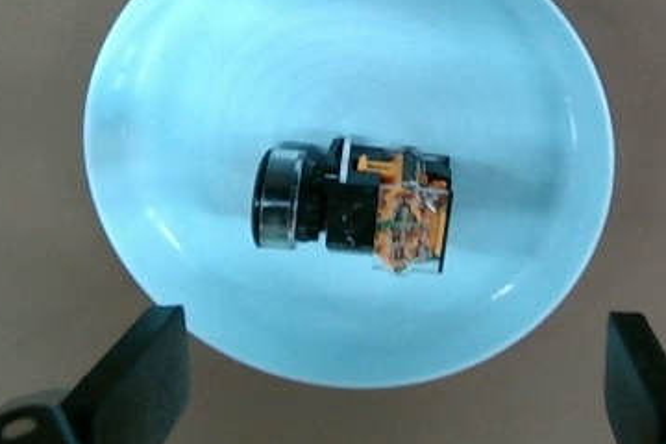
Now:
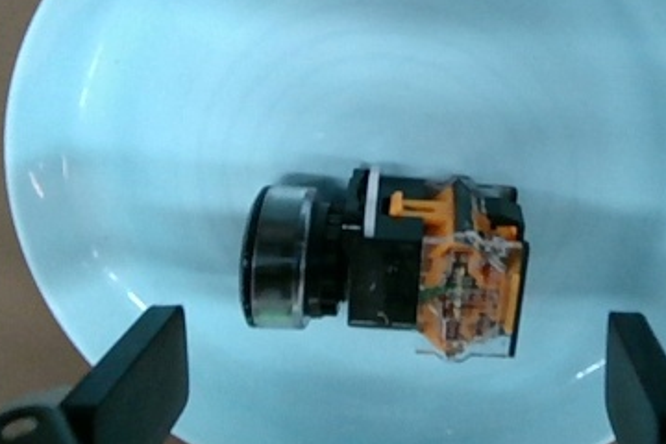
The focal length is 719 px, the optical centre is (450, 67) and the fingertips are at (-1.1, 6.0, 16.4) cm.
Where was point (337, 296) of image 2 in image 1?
[319, 225]
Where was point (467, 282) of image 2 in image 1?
[409, 217]
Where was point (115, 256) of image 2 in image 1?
[158, 196]
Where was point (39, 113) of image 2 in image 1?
[110, 93]
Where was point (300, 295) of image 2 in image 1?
[293, 225]
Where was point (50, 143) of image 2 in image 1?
[115, 115]
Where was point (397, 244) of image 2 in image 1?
[361, 188]
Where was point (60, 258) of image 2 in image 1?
[118, 198]
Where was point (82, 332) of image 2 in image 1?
[129, 256]
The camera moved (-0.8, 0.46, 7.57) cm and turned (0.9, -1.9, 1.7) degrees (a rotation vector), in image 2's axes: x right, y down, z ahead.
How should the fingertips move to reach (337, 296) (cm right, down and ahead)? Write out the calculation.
Same point in image 1: (319, 225)
Lens distortion: small
Without the rotation = (319, 225) rotated by (-0.9, 1.9, -1.7) degrees = (348, 239)
Disparity in y = 239 - 296 = -57 px
Pixels from centre = 239 - 67 = 172 px
Depth = (focal length × move down - pixels from centre × move ahead) / disparity = (719 × 0.46 - 172 × 7.57) / (-57) = (330.74 - 1302.04) / (-57) = -971.3 / (-57) = 17.0 cm
Right of the camera = (x - centre x) × depth / focal length = (337 - 450) × 17.0 / 719 = -2.7 cm
Down from the camera = (y - centre y) × depth / focal length = (296 - 67) × 17.0 / 719 = 5.4 cm
From the fingertips = (right, down, depth) - fingertips = (-2.7, 5.4, 17.0) - (-1.1, 6.0, 16.4) = (-1.6, -0.6, 0.6) cm
Between the fingers? maybe
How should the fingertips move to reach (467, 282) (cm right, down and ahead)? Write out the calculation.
Same point in image 1: (409, 217)
Lens distortion: small
Without the rotation = (409, 217) rotated by (-0.9, 1.9, -1.7) degrees = (437, 229)
Disparity in y = 229 - 282 = -53 px
Pixels from centre = 229 - 67 = 162 px
Depth = (focal length × move down - pixels from centre × move ahead) / disparity = (719 × 0.46 - 162 × 7.57) / (-53) = (330.74 - 1226.34) / (-53) = -895.6 / (-53) = 16.9 cm
Right of the camera = (x - centre x) × depth / focal length = (467 - 450) × 16.9 / 719 = 0.4 cm
Down from the camera = (y - centre y) × depth / focal length = (282 - 67) × 16.9 / 719 = 5.1 cm
From the fingertips = (right, down, depth) - fingertips = (0.4, 5.1, 16.9) - (-1.1, 6.0, 16.4) = (1.5, -0.9, 0.5) cm
Between the fingers? maybe
